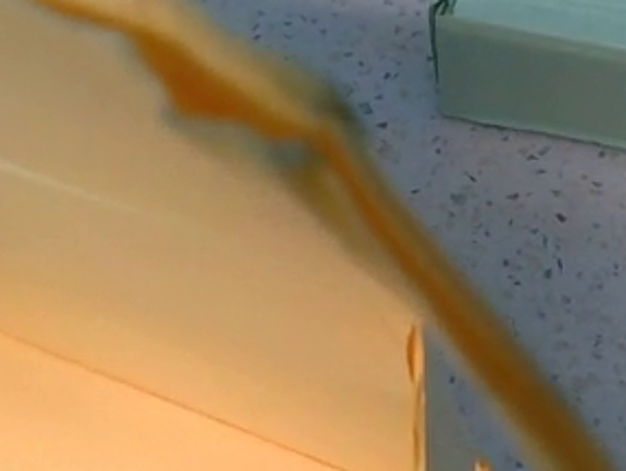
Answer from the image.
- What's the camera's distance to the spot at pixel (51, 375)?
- 22.0 cm
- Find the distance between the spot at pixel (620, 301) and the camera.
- 20.7 cm
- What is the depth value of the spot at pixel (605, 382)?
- 19.9 cm
